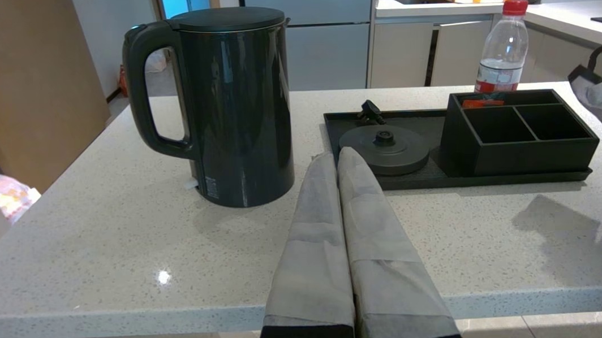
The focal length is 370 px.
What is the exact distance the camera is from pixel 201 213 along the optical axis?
1.607ft

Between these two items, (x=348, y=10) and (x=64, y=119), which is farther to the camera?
(x=64, y=119)

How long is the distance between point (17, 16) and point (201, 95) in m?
2.352

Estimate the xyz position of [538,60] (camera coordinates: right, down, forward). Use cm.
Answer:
(113.6, -51.8, 176.9)

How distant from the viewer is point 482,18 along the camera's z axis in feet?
6.744

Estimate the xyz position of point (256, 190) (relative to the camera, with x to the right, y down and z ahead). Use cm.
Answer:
(-5.7, 2.9, 48.8)

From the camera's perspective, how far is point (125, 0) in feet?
14.021

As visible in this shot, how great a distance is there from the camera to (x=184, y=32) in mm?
394

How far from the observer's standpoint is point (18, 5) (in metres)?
2.117

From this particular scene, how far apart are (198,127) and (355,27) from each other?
5.730 ft

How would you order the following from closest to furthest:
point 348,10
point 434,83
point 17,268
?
point 17,268 → point 348,10 → point 434,83

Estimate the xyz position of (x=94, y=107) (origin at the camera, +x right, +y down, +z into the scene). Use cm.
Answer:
(-161.8, -48.6, 294.3)

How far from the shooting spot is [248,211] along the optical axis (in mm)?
490

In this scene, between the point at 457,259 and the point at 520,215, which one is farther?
the point at 520,215

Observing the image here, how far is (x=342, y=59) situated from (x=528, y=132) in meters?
1.654

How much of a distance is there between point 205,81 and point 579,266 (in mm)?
455

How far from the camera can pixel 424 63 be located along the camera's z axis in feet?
7.121

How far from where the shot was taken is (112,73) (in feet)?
12.520

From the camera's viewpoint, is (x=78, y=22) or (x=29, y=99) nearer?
(x=29, y=99)

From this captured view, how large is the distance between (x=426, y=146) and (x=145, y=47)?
1.397 ft

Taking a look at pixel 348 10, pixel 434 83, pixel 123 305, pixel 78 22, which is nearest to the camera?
pixel 123 305

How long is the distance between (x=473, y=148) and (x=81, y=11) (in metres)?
3.743

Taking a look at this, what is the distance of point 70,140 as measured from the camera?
2561 millimetres
